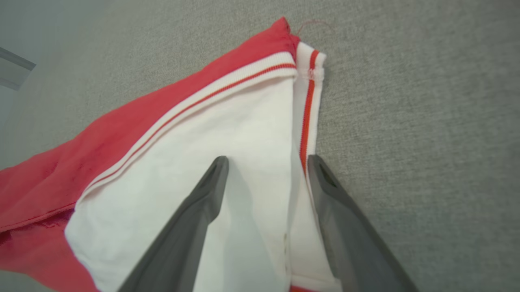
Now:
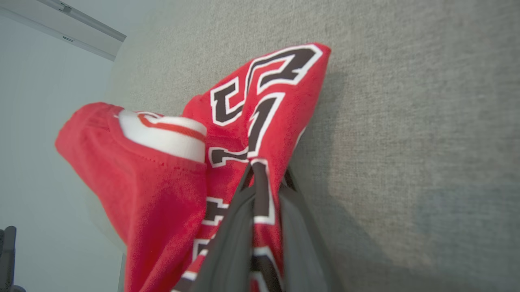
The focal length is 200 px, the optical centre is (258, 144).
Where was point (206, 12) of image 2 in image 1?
[100, 47]
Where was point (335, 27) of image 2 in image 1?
[173, 62]
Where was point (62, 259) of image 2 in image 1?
out of view
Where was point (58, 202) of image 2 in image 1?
out of view
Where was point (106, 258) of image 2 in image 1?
out of view
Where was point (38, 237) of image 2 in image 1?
out of view
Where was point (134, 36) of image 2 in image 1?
[39, 65]
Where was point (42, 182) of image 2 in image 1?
out of view
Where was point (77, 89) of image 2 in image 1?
out of view
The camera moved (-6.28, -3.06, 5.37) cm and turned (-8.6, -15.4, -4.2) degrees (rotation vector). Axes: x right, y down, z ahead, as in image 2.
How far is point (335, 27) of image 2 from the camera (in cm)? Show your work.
Same point in image 1: (173, 62)
Lens distortion: small
With the camera's turn undone = (173, 62) rotated by (8.6, 15.4, 4.2) degrees = (234, 28)
Parallax in x = 234 - 335 = -101 px
Pixels from centre = 234 - 258 = -24 px
Depth = (focal length * move right - pixels from centre * move ahead) / parallax = (200 * (-6.28) - (-24) * 5.37) / (-101) = (-1256 - (-128.88)) / (-101) = -1127.12 / (-101) = 11.2 cm
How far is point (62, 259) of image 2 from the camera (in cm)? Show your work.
Same point in image 1: out of view, so can't triangulate
Depth by eye: about 71.1 cm
